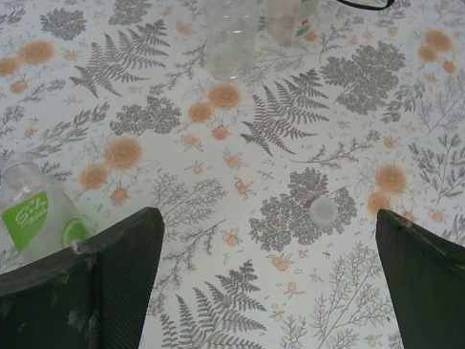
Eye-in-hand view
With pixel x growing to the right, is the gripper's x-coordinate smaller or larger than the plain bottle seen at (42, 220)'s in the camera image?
larger
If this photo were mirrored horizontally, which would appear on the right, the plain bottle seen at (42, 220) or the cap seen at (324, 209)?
the plain bottle
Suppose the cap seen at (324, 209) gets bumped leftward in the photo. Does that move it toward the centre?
yes
